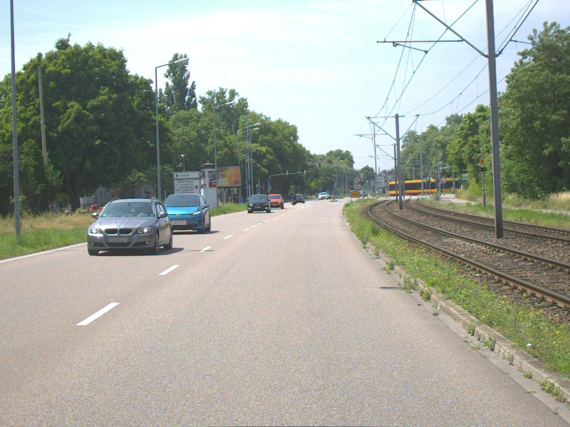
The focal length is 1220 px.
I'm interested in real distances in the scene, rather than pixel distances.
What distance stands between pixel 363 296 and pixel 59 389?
29.1 ft

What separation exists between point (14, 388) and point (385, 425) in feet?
10.2

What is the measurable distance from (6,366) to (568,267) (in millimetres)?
14435

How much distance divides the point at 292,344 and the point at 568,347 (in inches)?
107

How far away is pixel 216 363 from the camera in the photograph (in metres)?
10.7

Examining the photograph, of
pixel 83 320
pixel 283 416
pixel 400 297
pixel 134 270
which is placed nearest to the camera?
pixel 283 416

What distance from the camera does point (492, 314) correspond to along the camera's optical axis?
46.4ft

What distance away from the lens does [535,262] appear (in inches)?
971

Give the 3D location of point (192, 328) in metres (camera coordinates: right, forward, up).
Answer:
(-1.03, 13.54, -1.27)

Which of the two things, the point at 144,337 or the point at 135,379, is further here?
the point at 144,337

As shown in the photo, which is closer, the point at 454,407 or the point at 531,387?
the point at 454,407

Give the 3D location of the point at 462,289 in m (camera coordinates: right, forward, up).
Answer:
(2.51, 17.29, -1.07)

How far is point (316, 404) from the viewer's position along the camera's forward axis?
28.7ft

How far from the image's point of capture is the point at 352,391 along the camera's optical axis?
9.30 metres

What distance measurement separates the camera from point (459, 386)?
957 centimetres

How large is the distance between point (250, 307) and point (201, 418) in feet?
25.9

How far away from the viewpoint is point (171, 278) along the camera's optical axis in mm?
21149

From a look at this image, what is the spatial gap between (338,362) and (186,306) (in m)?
5.51

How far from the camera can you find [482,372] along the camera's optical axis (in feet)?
33.7

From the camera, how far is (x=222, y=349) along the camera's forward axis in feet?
38.6

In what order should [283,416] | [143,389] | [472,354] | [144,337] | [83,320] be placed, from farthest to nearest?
[83,320], [144,337], [472,354], [143,389], [283,416]

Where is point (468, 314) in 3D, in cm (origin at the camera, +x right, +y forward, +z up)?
(218, 1451, -120)

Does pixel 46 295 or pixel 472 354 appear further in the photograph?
pixel 46 295
